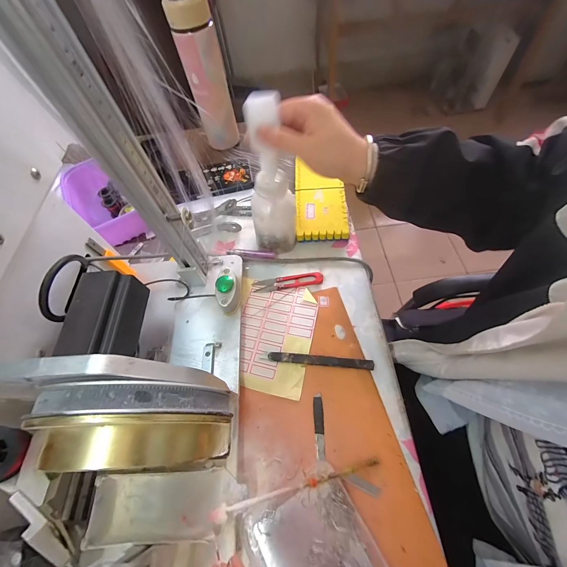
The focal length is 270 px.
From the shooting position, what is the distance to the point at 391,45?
147.5cm

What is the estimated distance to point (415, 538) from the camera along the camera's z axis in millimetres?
249

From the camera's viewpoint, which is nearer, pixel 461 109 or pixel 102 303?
pixel 102 303

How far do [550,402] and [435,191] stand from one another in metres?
0.208

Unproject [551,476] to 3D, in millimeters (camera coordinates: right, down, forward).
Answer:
(199, 144, 199)

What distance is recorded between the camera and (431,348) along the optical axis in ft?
1.057

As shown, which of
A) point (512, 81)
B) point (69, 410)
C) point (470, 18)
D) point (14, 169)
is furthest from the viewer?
point (512, 81)

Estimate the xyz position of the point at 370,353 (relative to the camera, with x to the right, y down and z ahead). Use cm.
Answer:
(10.9, 8.7, 33.5)

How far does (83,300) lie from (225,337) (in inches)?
6.09

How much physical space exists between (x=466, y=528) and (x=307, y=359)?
25.0 cm

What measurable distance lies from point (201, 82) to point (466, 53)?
71.55 inches

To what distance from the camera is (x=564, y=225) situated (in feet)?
0.662

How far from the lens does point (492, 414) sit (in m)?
0.229

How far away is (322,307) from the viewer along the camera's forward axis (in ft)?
1.210

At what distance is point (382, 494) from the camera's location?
0.266 m

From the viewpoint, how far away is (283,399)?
31.9cm

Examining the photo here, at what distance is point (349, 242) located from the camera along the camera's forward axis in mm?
422

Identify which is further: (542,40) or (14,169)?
(542,40)

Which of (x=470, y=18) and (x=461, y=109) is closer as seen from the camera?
(x=470, y=18)

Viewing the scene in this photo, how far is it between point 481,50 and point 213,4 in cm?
141.5

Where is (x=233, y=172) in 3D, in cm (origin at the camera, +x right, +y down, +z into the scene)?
(-9.4, -21.0, 50.4)

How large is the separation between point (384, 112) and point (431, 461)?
6.400ft

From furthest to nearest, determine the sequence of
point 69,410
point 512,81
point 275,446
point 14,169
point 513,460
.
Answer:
point 512,81 > point 275,446 > point 513,460 > point 14,169 > point 69,410
